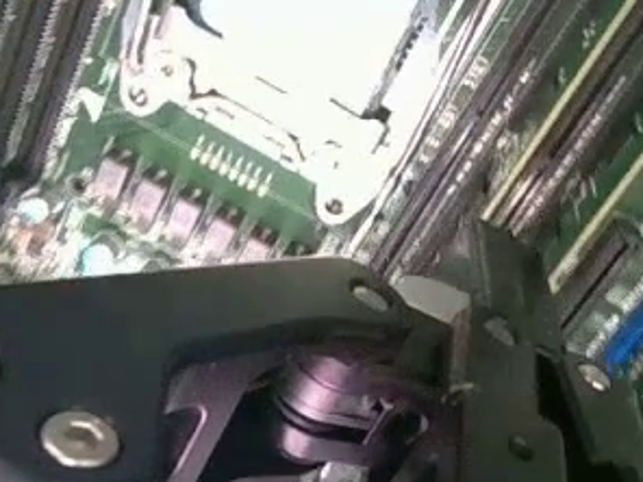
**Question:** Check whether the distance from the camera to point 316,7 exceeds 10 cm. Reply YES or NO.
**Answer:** YES

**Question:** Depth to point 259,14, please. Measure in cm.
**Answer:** roughly 20.7 cm

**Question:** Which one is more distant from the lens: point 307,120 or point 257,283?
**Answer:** point 307,120

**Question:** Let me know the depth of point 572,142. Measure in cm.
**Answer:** roughly 20.8 cm

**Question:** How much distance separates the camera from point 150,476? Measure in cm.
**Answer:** roughly 7.3 cm

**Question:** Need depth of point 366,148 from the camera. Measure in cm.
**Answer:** roughly 21.6 cm

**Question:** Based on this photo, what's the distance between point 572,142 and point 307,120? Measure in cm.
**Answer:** roughly 6.5 cm

